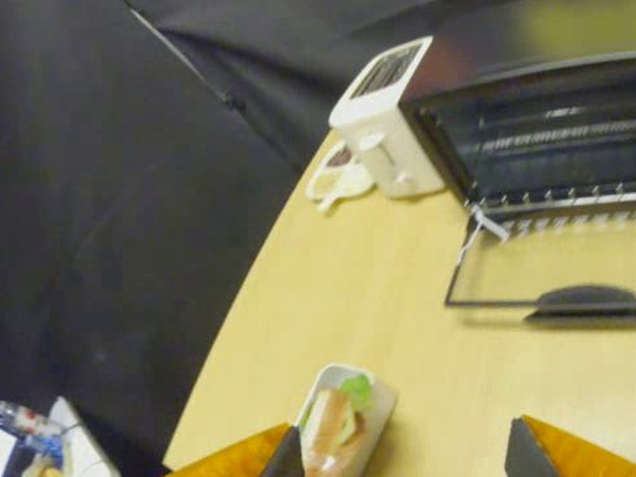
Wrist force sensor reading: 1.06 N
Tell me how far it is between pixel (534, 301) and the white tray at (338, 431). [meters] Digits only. 0.202
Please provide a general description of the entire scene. A light wood-coloured tabletop holds two kitchen appliances near its far side and a small pale container with food-like items nearer the camera. Dark fabric hangs behind and beside the table. Orange and dark gripper fingers appear along the bottom edge of the view.
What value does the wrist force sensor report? 1.06 N
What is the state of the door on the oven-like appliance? Open
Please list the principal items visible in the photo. Toaster, toaster oven, food container, table, dark curtain
